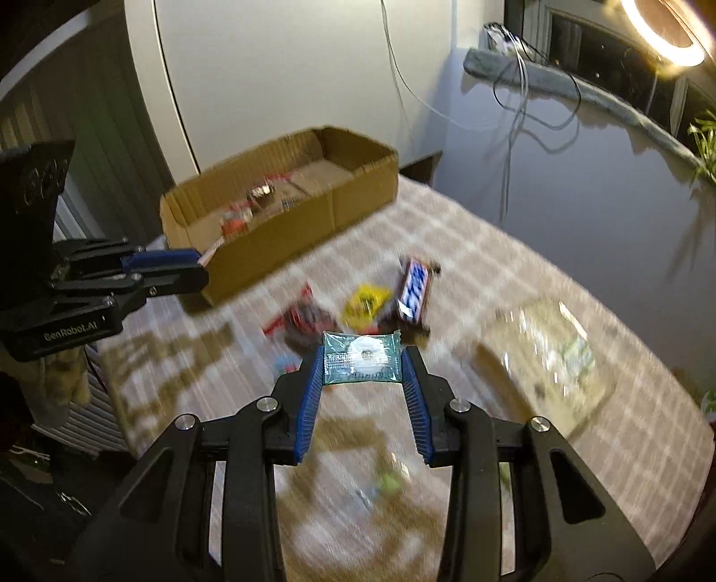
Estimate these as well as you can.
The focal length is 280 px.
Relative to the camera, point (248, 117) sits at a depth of 332 mm.
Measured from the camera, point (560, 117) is 391 mm away.
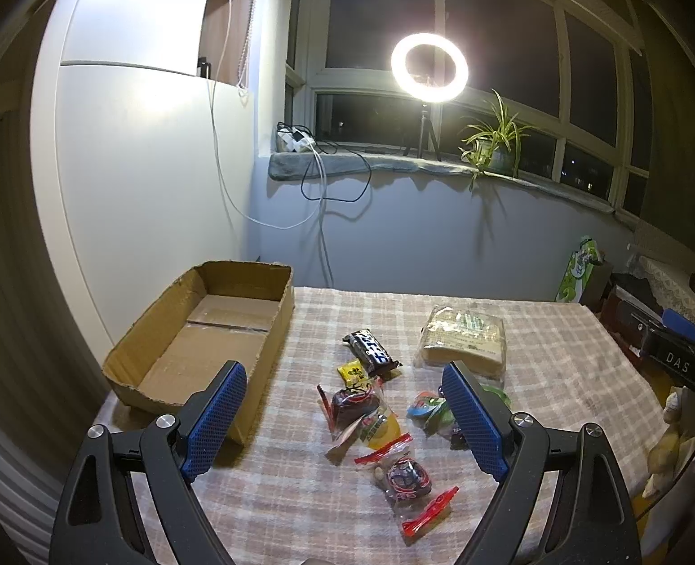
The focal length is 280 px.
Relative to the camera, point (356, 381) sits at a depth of 290 mm.
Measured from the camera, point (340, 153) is 730 mm away.
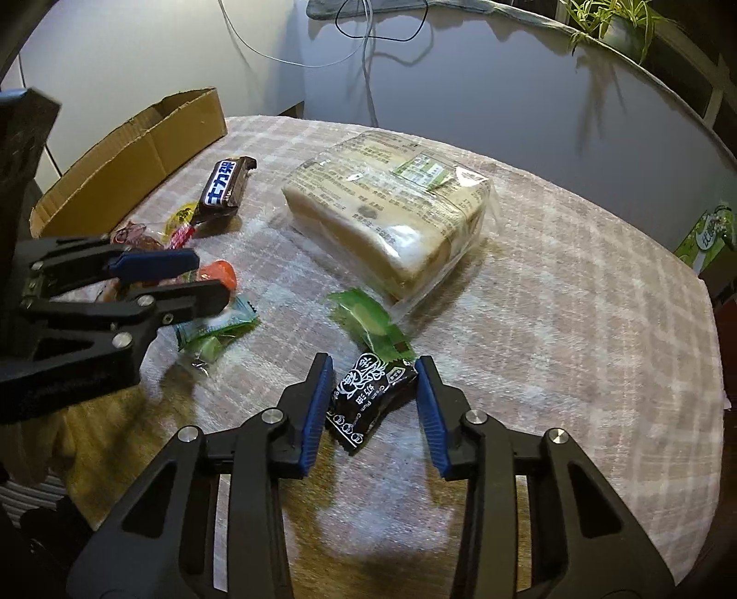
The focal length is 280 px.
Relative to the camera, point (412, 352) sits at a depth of 130 mm.
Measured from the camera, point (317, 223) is 153 mm away.
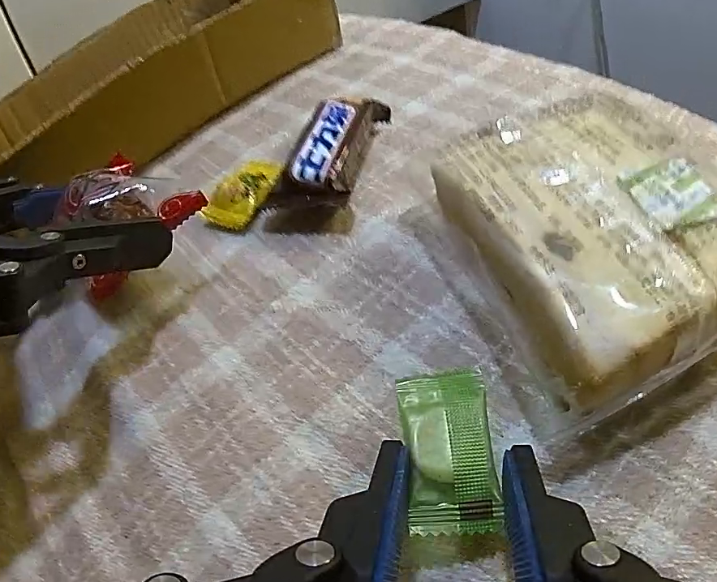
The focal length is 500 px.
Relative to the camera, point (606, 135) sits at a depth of 156 mm.
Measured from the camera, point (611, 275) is 125 mm away.
